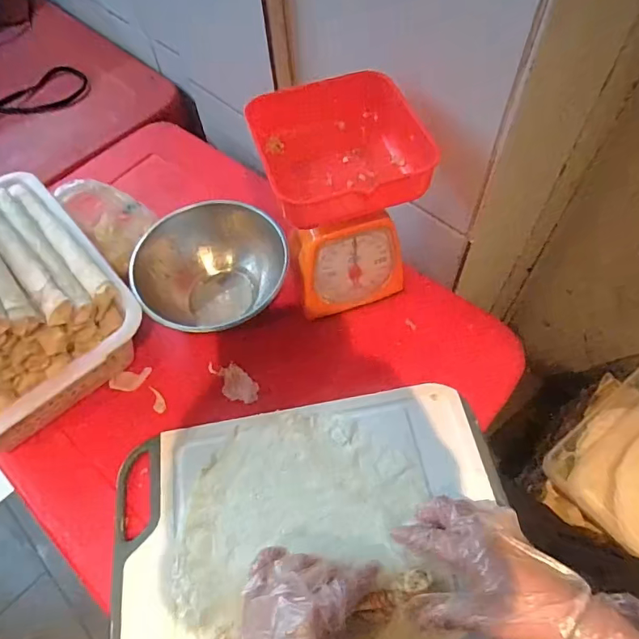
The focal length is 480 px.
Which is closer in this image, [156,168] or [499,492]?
[499,492]

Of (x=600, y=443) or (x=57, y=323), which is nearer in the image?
(x=57, y=323)

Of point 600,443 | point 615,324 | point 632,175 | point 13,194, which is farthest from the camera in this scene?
point 615,324

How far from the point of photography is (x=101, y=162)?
0.703 meters

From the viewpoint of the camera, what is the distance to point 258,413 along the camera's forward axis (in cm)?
50.3

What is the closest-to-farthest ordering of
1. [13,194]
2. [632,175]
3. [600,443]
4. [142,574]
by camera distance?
[142,574]
[13,194]
[632,175]
[600,443]

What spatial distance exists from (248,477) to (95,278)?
25.1cm

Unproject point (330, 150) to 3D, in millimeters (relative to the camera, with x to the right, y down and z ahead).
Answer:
(11, -173, 488)

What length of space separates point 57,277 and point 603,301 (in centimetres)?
84.3

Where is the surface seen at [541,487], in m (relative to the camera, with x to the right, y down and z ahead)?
(0.362, 0.273, 0.779)

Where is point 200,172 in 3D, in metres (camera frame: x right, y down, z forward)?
(-0.177, -0.218, 0.711)

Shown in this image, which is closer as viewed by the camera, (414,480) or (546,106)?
(414,480)

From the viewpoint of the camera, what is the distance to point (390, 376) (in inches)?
20.81

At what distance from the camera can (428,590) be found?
1.282ft

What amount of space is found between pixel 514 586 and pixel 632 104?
1.829 feet

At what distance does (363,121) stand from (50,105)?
2.100 feet

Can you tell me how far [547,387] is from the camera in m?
1.030

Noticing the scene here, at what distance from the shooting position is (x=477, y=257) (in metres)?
0.900

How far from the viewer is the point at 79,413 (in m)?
0.513

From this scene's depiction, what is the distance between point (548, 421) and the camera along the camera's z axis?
3.345 ft

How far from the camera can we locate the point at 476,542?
1.210 feet

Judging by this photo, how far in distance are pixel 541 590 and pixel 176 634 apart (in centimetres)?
29.1

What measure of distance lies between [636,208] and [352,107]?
1.490 ft
